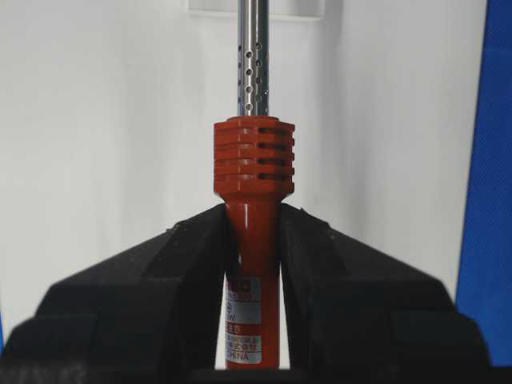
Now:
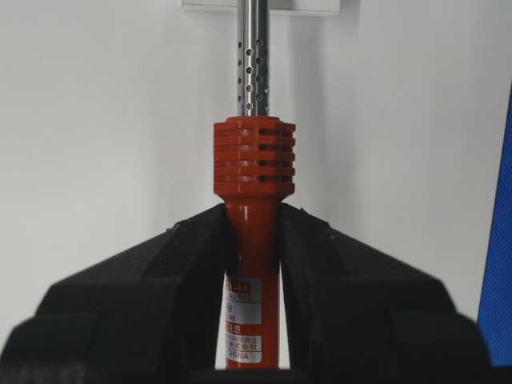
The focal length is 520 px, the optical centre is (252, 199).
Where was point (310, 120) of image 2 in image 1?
[299, 116]
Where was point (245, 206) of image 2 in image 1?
moved
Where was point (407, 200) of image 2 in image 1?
[386, 192]
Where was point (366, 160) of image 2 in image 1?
[349, 154]
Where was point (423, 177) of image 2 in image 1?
[401, 171]
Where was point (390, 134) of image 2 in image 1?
[371, 131]
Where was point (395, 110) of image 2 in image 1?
[376, 109]
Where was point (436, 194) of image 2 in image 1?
[412, 187]
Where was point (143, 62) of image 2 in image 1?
[151, 58]
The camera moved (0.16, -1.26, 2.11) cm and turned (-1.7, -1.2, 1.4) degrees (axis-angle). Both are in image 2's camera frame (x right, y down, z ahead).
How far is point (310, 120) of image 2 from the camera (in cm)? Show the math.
In image 1: (299, 116)
Lens distortion: small
Without the rotation = (299, 116) rotated by (1.7, 1.2, -1.4) degrees = (308, 99)
Disparity in y = 99 - 120 = -21 px
Pixels from centre = 99 - 199 = -100 px
Depth = (focal length × move down - pixels from centre × move ahead) / disparity = (520 × (-1.26) - (-100) × 2.11) / (-21) = (-655.2 - (-211)) / (-21) = -444.2 / (-21) = 21.2 cm
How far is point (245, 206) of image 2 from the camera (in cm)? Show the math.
In image 1: it moved, so can't triangulate
Depth ≈ 15.0 cm
